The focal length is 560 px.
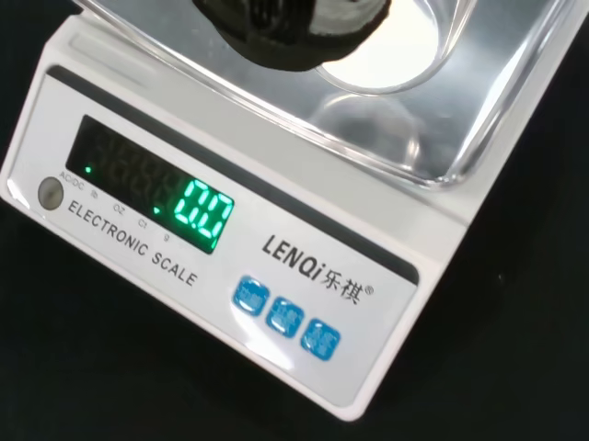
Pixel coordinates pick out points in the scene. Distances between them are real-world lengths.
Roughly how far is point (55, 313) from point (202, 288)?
7.8cm

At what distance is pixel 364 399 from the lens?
214mm

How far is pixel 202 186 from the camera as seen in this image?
227mm

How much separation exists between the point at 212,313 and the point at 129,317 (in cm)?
4.9

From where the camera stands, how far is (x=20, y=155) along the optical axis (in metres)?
0.251

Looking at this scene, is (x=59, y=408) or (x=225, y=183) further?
(x=59, y=408)

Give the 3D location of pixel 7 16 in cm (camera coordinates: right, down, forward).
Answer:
(-15.9, -11.3, 31.1)

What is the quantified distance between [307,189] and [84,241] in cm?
10.3

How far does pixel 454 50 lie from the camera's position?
0.691ft

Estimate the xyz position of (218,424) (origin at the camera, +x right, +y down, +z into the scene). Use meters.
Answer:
(-0.033, 0.086, 0.239)

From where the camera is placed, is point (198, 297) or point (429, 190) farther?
point (198, 297)

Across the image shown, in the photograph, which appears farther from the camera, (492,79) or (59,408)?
(59,408)

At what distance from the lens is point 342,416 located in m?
0.217

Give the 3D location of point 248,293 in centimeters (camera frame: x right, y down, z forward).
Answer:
(-2.0, 2.9, 22.4)

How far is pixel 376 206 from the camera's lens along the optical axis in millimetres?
209

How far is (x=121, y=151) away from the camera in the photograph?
236mm

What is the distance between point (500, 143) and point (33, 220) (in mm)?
213

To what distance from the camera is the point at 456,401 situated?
23.8 cm

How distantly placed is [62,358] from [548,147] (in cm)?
24.6

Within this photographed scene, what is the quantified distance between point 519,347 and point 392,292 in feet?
0.251

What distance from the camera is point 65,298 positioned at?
26.0cm
